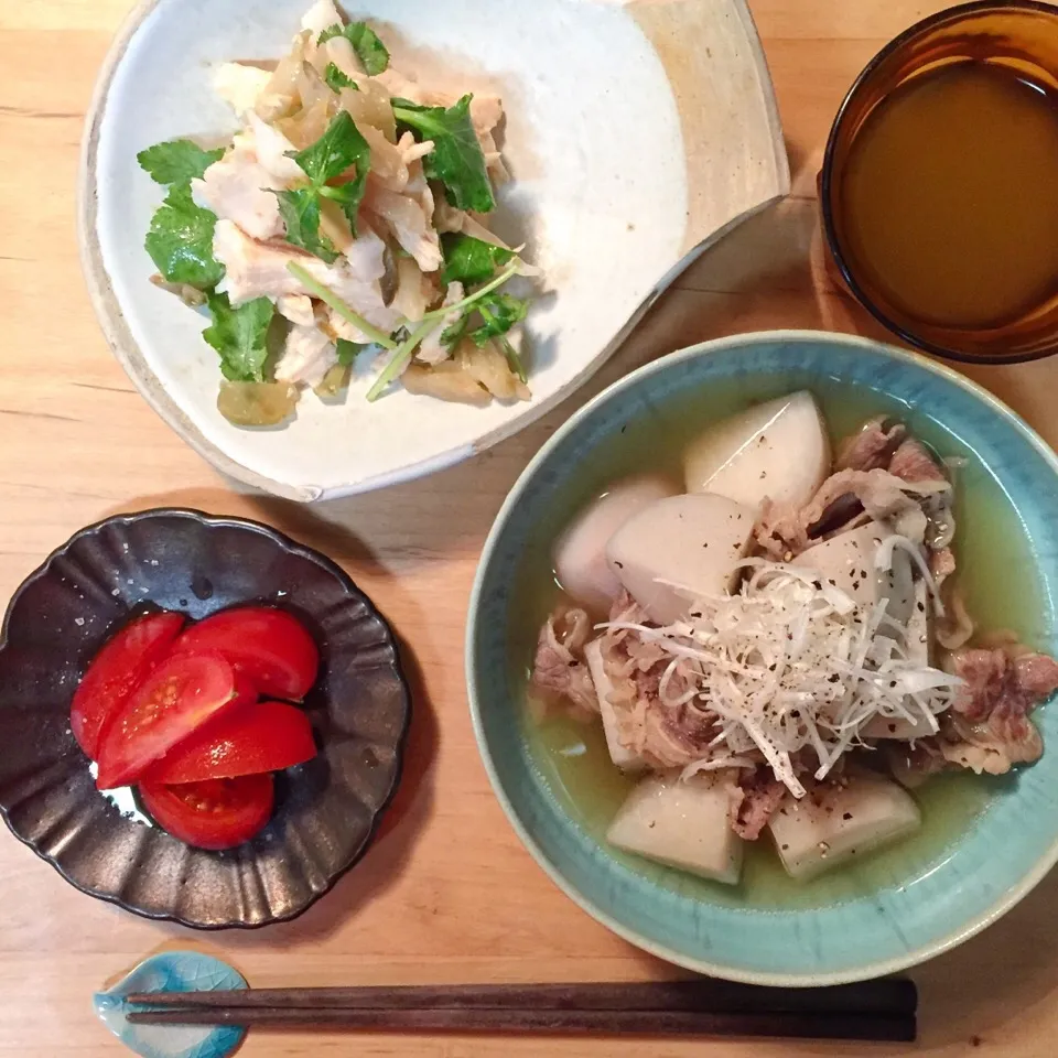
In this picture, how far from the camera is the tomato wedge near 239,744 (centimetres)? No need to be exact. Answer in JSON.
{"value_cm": 40}
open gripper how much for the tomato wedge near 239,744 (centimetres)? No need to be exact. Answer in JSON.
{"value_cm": 2}
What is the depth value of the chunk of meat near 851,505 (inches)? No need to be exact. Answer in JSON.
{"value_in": 16}
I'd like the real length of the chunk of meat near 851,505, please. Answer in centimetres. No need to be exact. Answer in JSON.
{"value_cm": 5}
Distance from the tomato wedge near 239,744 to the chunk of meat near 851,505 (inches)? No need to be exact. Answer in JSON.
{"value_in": 7}
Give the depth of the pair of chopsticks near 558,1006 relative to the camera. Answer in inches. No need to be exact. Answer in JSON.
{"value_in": 16}
